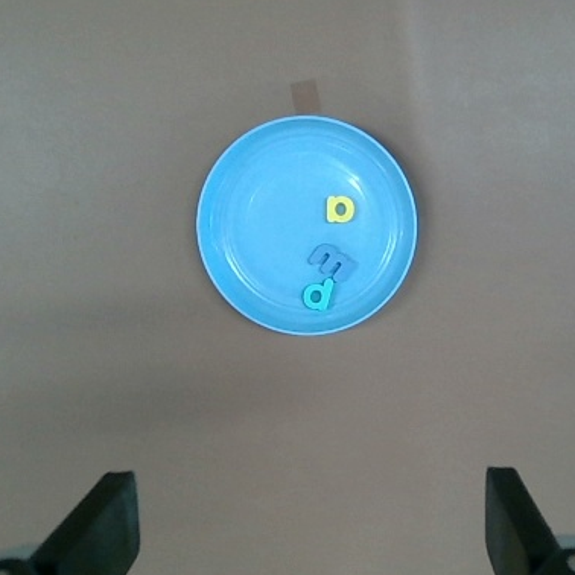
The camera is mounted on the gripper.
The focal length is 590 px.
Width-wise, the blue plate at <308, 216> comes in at 197 mm.
